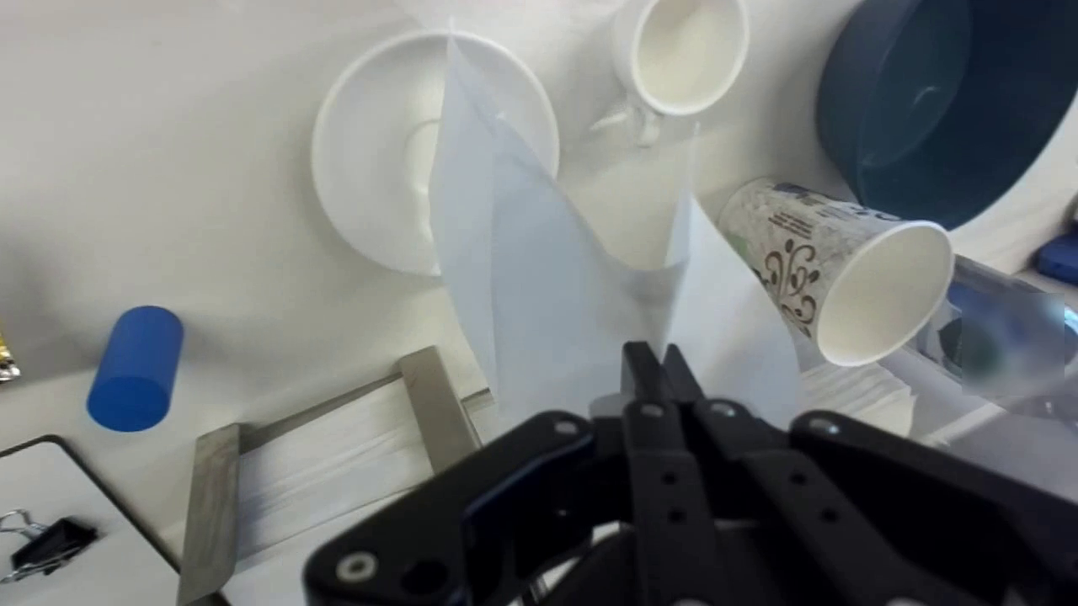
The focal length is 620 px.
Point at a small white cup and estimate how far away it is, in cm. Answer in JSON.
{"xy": [679, 36], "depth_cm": 31.5}
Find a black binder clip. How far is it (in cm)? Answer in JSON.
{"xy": [61, 539], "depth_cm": 31.8}
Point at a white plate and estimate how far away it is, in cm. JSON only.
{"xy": [376, 124], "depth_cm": 28.7}
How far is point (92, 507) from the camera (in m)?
0.330
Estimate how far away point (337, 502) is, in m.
0.293
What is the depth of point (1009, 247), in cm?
53.5
